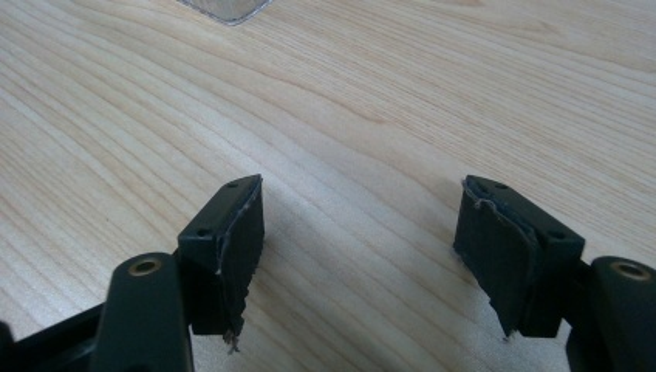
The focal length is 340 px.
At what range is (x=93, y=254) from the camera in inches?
4.14

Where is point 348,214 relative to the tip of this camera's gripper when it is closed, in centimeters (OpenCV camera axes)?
(-0.2, 0.3, -0.1)

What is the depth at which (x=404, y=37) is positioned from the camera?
155 mm

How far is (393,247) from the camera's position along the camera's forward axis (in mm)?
106

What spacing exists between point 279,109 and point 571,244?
105 mm

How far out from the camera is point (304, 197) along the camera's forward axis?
11.5 centimetres

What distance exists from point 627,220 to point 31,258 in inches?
7.57

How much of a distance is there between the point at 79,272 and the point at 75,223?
0.018m

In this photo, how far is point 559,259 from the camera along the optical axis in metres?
0.062

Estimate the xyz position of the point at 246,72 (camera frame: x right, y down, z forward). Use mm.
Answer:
(-35, -49, 144)

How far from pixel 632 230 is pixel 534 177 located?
0.033 meters

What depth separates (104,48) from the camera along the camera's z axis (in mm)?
152

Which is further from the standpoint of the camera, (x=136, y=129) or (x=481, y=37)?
(x=481, y=37)

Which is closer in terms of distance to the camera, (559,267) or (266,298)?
(559,267)

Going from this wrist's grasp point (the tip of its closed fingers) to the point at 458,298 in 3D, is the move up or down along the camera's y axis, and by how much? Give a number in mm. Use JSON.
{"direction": "down", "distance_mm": 27}

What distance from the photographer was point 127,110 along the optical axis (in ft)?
0.440

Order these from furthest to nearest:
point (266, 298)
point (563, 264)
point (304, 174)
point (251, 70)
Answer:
point (251, 70) > point (304, 174) > point (266, 298) > point (563, 264)

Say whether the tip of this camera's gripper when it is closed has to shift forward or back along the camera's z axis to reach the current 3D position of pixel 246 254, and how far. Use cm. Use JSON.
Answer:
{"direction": "back", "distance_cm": 3.3}

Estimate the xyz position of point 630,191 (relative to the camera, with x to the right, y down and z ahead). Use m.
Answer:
(0.105, 0.002, 0.116)

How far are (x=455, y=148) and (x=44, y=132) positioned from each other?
0.516 feet

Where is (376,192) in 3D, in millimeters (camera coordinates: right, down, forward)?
(17, 3, 116)

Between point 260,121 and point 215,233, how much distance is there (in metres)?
0.074

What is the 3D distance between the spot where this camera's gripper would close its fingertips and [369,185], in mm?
10

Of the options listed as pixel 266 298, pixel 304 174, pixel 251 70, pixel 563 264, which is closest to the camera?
pixel 563 264

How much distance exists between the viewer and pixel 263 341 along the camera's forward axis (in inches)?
3.65

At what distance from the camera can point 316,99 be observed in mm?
136

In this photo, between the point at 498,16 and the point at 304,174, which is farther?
the point at 498,16
